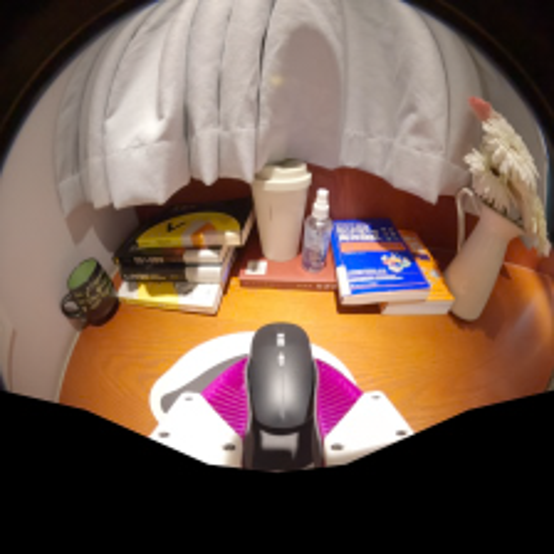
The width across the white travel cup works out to 66 mm.
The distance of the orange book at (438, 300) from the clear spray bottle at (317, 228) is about 241 mm.
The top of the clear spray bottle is 152 mm above the table.
